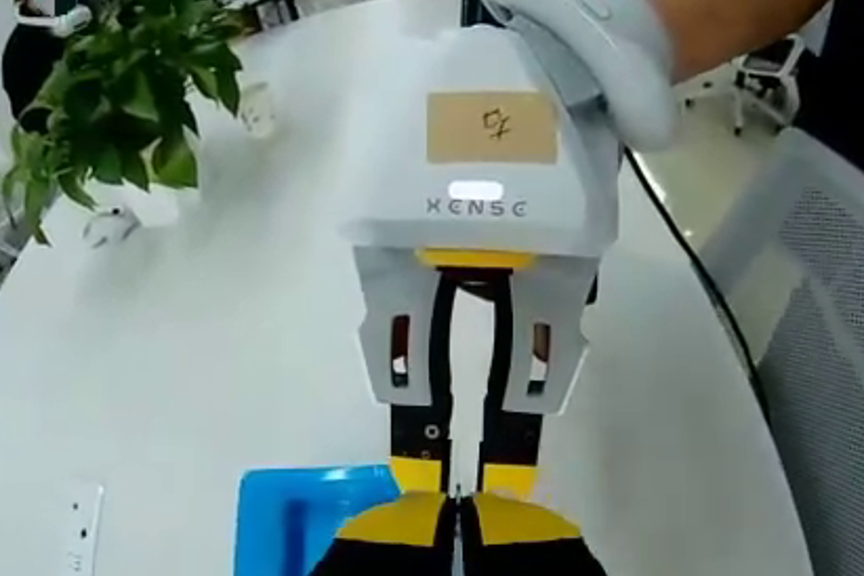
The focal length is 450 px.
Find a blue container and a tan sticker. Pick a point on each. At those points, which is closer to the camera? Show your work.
Blue container: pixel (293, 511), depth ≈ 27.0 cm
Tan sticker: pixel (471, 125), depth ≈ 8.1 cm
Compare the depths: 8.1 < 27.0
Answer: tan sticker
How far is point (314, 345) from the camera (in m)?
0.369
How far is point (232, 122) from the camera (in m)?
0.740
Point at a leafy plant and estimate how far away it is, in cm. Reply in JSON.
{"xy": [112, 104], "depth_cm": 33.5}
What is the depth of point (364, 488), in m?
0.251
